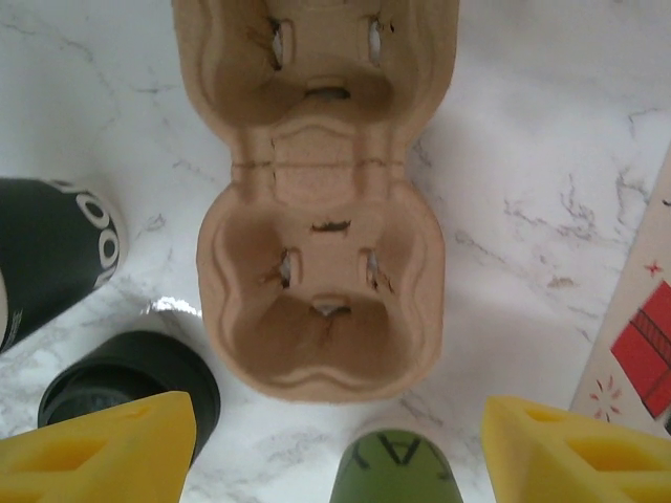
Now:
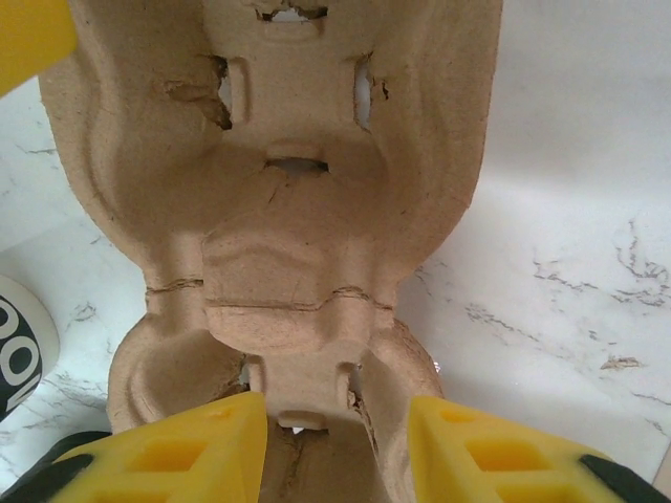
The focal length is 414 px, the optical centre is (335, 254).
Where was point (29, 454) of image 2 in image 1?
[78, 350]
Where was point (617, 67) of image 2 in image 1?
[563, 68]
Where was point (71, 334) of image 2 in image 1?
[139, 242]
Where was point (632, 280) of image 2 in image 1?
[570, 218]
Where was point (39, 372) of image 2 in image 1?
[115, 265]
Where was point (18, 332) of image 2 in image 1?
[109, 226]
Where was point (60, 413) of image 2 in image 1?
[115, 312]
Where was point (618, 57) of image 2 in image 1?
[564, 61]
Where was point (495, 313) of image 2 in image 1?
[475, 239]
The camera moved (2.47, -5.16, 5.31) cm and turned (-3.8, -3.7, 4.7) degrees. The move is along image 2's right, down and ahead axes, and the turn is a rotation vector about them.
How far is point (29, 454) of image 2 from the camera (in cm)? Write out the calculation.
Same point in image 1: (78, 350)
Lens distortion: small
Without the rotation = (78, 350) rotated by (3.8, 3.7, -4.7) degrees = (124, 337)
Parallax in y = 337 - 454 = -117 px
Pixels from centre = 337 - 254 = 83 px
Depth = (focal length * move down - pixels from centre * move ahead) / parallax = (414 * (-5.16) - 83 * 5.31) / (-117) = (-2136.24 - 440.73) / (-117) = -2576.97 / (-117) = 22.0 cm
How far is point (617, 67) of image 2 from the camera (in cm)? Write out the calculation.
Same point in image 1: (563, 68)
Lens distortion: small
Without the rotation = (563, 68) rotated by (3.8, 3.7, -4.7) degrees = (589, 5)
Parallax in y = 5 - 67 = -62 px
Pixels from centre = 5 - 254 = -249 px
Depth = (focal length * move down - pixels from centre * move ahead) / parallax = (414 * (-5.16) - (-249) * 5.31) / (-62) = (-2136.24 - (-1322.19)) / (-62) = -814.05 / (-62) = 13.1 cm
